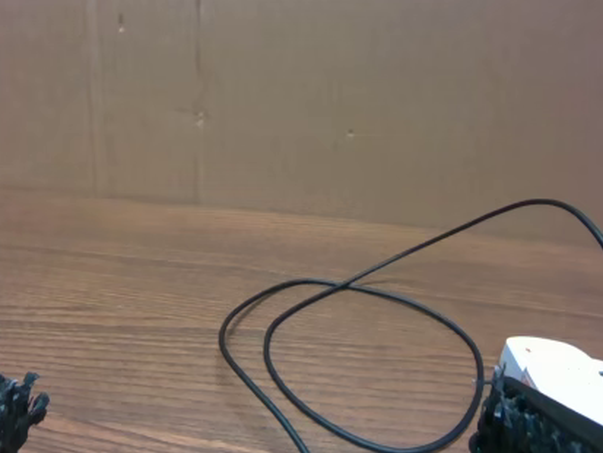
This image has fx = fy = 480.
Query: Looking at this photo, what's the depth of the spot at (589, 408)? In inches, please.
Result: 11.3
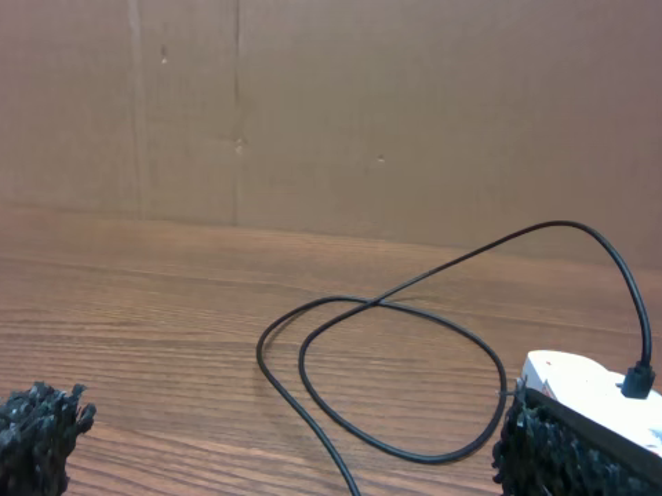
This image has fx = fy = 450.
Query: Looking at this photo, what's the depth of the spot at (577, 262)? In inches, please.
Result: 24.0
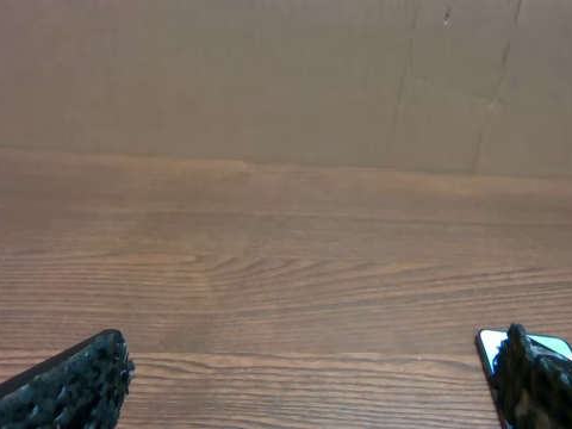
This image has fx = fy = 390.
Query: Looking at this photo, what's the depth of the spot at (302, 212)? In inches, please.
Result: 19.1
